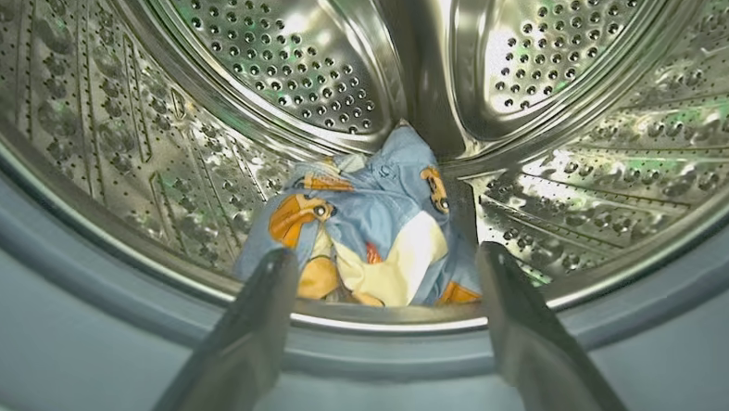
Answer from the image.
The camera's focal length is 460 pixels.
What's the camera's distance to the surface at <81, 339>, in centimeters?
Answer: Roughly 17.9 cm.
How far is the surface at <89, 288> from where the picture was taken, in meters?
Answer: Roughly 0.191 m.
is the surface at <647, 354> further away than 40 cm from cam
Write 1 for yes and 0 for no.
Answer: 0
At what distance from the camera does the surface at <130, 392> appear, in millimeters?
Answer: Roughly 180 mm.
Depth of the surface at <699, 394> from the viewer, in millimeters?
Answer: Roughly 142 mm.
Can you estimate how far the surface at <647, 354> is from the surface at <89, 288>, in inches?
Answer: Roughly 8.4 in.
